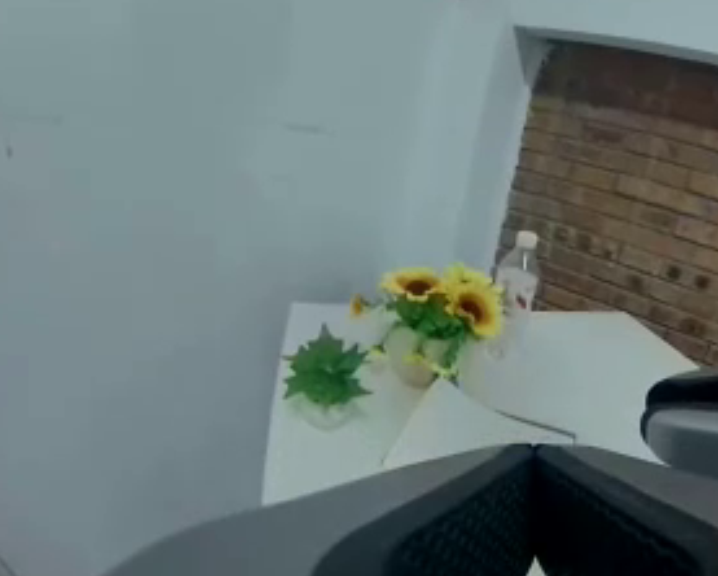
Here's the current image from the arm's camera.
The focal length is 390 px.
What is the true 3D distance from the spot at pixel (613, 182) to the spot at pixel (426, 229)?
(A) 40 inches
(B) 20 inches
B
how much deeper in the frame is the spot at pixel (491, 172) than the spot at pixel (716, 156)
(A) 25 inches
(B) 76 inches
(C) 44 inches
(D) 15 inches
D
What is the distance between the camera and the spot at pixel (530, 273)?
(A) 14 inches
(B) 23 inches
B
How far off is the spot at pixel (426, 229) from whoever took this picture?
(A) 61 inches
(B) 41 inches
B
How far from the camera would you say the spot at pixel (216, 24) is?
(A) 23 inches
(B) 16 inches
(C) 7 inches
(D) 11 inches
A
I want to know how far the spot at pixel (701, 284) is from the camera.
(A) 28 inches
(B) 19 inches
A
